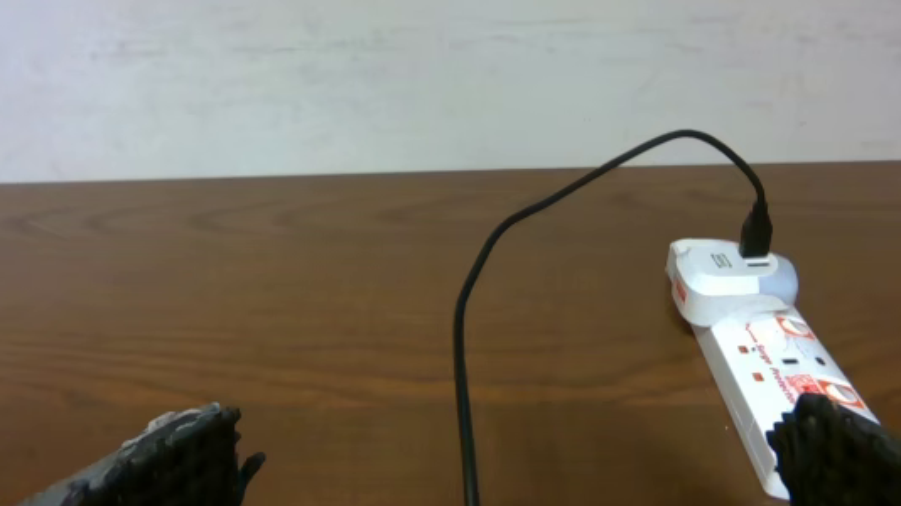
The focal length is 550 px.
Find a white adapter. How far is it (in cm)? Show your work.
Pixel: (733, 290)
Edges: (715, 379), (808, 327)
Apparent size = √((808 - 715)² + (379 - 327)²) = 107 px
Actual size ≈ 6.5 cm
Distance = focal length × actual size / apparent size = 550 × 6.5 / 107 = 33.4 cm
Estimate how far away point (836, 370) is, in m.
0.300
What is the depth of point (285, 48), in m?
0.559
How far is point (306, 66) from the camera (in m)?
0.568
